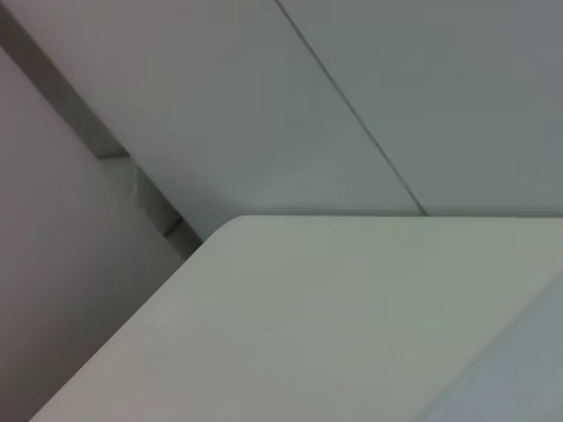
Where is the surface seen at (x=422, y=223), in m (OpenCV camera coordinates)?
(0.096, 0.009, 0.596)

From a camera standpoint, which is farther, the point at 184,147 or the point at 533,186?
the point at 184,147

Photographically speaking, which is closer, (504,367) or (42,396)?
(504,367)

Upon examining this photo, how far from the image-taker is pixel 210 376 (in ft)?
2.02

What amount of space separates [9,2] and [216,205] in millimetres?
270

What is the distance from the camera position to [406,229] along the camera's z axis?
603 millimetres

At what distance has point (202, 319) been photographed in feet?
2.29

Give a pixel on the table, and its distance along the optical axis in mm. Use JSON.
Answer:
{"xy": [230, 361], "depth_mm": 612}

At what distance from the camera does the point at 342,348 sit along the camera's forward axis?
0.53 m

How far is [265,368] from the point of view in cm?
57.3

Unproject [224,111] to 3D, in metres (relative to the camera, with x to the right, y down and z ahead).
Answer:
(-0.045, -0.079, 0.699)

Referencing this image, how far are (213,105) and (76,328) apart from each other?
360 mm

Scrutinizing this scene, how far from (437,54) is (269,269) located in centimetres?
28.1

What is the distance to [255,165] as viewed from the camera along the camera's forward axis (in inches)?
29.04

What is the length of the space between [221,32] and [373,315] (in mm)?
222

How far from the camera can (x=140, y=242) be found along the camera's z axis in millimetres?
1011

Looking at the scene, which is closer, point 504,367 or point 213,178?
point 504,367

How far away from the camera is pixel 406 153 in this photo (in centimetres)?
55.9
